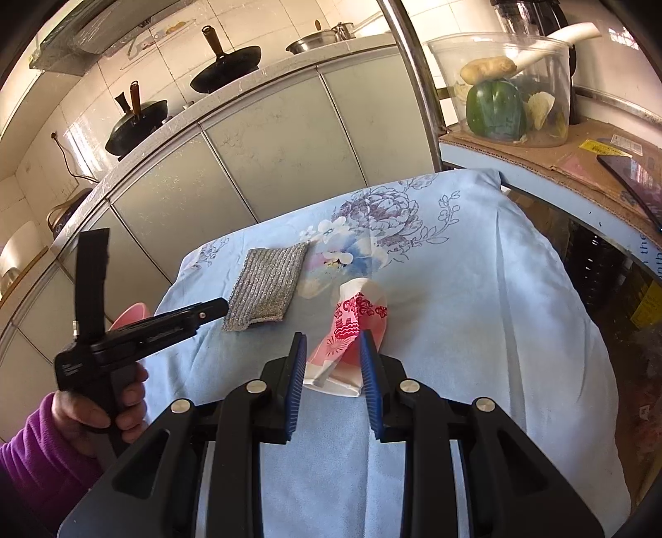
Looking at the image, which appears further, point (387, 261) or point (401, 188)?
point (401, 188)

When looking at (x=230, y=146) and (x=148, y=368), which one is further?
(x=230, y=146)

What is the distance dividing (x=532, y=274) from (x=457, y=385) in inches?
4.22

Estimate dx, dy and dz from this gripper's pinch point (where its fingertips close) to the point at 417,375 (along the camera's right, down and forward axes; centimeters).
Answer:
(5.6, 3.2, 2.4)

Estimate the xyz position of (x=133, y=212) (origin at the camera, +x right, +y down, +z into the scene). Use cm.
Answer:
(-64.7, -19.4, 62.4)

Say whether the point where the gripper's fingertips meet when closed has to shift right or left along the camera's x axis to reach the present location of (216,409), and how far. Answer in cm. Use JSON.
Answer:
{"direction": "left", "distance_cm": 4.0}

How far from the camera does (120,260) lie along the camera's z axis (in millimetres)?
673

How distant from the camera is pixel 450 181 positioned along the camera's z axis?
27.8 centimetres

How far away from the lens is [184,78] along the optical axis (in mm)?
818

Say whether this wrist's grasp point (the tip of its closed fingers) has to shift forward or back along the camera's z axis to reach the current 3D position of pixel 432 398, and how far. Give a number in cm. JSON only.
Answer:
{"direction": "back", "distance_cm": 5.9}

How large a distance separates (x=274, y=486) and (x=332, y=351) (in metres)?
0.11

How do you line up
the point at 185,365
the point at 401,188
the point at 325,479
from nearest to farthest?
the point at 325,479 → the point at 185,365 → the point at 401,188

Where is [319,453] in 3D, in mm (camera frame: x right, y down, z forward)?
(-9, 118, 136)

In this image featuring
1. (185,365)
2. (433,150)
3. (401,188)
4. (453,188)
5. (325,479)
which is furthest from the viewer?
(433,150)

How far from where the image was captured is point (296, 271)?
27.9cm

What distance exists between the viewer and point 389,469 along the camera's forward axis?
113mm

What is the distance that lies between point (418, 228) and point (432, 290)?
89 millimetres

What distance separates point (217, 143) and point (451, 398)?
2.616 feet

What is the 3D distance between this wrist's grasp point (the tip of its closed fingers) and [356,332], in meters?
0.03

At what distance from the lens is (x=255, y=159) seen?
27.58 inches

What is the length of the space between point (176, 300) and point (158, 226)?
500 millimetres

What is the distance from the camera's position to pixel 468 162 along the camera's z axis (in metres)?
0.32

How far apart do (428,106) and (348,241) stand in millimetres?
271

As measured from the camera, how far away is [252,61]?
683 millimetres

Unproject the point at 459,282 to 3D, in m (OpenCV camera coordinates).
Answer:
(0.105, 0.008, 0.192)

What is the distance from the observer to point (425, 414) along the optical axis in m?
0.06

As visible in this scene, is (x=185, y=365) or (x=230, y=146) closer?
(x=185, y=365)
